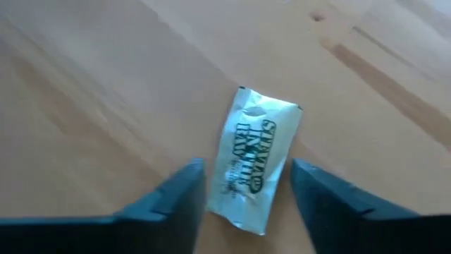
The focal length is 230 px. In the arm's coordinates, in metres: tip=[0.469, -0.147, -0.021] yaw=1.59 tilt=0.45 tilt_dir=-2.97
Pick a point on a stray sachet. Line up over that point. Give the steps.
Stray sachet: at (263, 119)
Going straight down, the gripper lands at: (250, 167)
Gap right in the picture: about 0.005 m
Gap up in the picture: about 0.021 m
Picture right, in the arm's axes = (cos(yaw), sin(yaw)) = (cos(1.59), sin(1.59)) = (-0.019, 1.000)
Picture up, in the arm's axes = (-sin(yaw), cos(yaw)) = (-1.000, -0.019)
Move = gap right * picture right + gap up * picture up = 0.005 * (-0.019, 1.000) + 0.021 * (-1.000, -0.019) = (-0.021, 0.005) m
New position = tip + move = (0.469, -0.147) + (-0.021, 0.005) = (0.448, -0.142) m
Distance to move = sqrt((-0.021)^2 + 0.005^2) = 0.022 m
Lined up before moving (within 0.02 m)? 0.022 >= 0.02, so no
